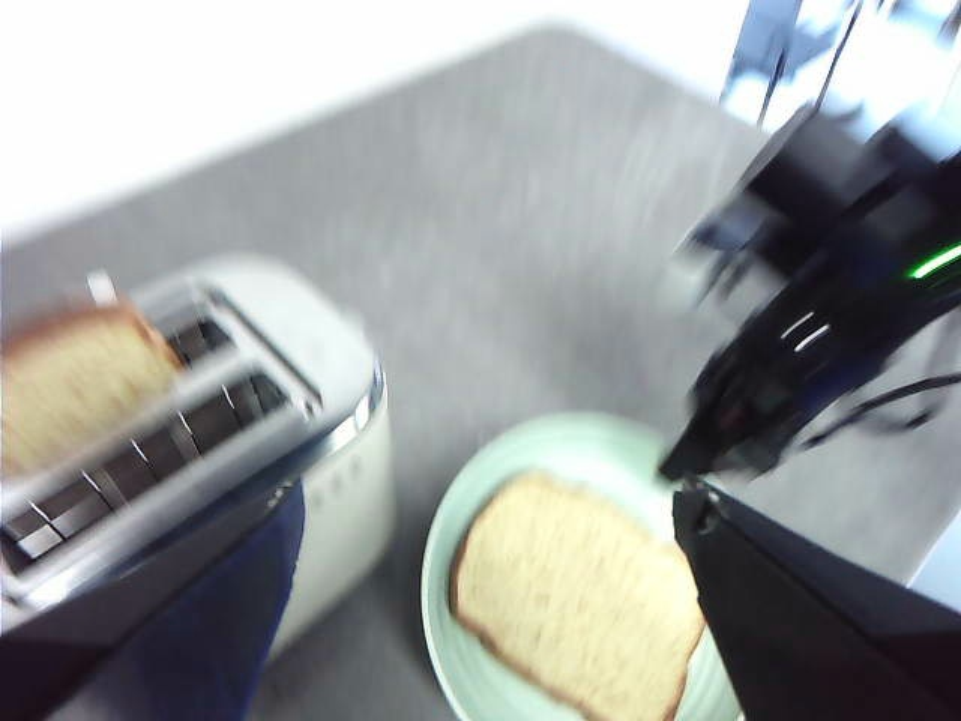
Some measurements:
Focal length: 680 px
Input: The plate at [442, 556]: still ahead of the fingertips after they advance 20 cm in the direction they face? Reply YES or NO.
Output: YES
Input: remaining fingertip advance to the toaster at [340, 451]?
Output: 18.8 cm more.
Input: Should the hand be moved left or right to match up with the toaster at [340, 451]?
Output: Left.
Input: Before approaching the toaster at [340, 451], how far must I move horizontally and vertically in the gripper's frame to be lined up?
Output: Move 7.6 cm left and 9.0 cm down.
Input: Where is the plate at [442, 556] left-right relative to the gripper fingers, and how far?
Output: 3.5 cm left or so.
